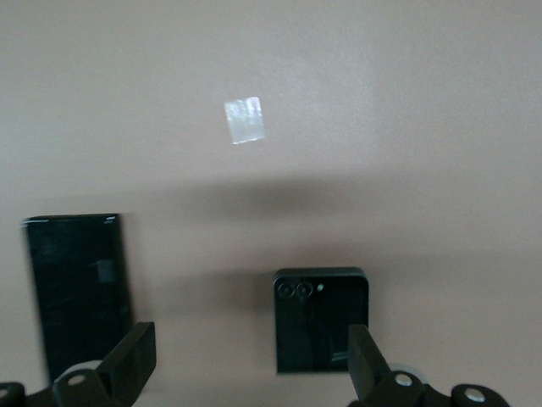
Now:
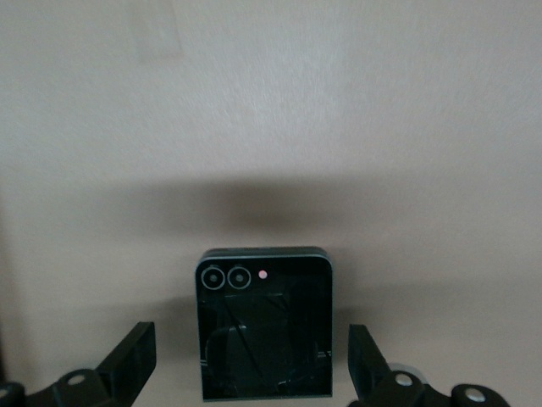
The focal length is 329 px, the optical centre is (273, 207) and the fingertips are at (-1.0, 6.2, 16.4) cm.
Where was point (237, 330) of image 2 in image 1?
[303, 324]
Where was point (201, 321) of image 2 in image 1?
[278, 318]
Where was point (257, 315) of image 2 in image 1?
[316, 314]
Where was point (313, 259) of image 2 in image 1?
[355, 277]
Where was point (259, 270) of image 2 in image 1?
[317, 284]
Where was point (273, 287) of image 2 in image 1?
[327, 295]
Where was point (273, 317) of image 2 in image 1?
[328, 315]
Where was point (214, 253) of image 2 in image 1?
[285, 271]
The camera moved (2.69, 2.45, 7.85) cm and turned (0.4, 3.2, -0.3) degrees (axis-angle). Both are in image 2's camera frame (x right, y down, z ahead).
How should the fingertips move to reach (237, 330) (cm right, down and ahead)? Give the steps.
In image 1: (303, 324)
Lens distortion: small
With the camera's turn undone = (303, 324) rotated by (-0.4, -3.2, 0.3) degrees = (284, 326)
Shift in x = 284 - 237 = 47 px
Pixels from centre = 284 - 273 = 11 px
Depth = (focal length * move right - pixels from centre * move ahead) / shift = (329 * 2.69 - 11 * 7.85) / 47 = (885.01 - 86.35) / 47 = 798.66 / 47 = 17.0 cm
Right of the camera = (x - centre x) * depth / focal length = (237 - 273) * 17.0 / 329 = -1.9 cm
Down from the camera = (y - centre y) * depth / focal length = (330 - 207) * 17.0 / 329 = 6.4 cm
Offset = (right, down, depth) - fingertips = (-1.9, 6.4, 17.0) - (-1.0, 6.2, 16.4) = (-0.9, 0.2, 0.6) cm
Between the fingers? maybe
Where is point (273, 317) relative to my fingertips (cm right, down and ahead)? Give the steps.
In image 1: (328, 315)
Lens distortion: small
With the camera's turn undone = (328, 315) rotated by (-0.4, -3.2, 0.3) degrees = (309, 317)
Shift in x = 309 - 273 = 36 px
Pixels from centre = 309 - 273 = 36 px
Depth = (focal length * move right - pixels from centre * move ahead) / shift = (329 * 2.69 - 36 * 7.85) / 36 = (885.01 - 282.6) / 36 = 602.41 / 36 = 16.7 cm
Right of the camera = (x - centre x) * depth / focal length = (273 - 273) * 16.7 / 329 = 0.0 cm
Down from the camera = (y - centre y) * depth / focal length = (317 - 207) * 16.7 / 329 = 5.6 cm
Offset = (right, down, depth) - fingertips = (0.0, 5.6, 16.7) - (-1.0, 6.2, 16.4) = (1.0, -0.6, 0.3) cm
Between the fingers? yes
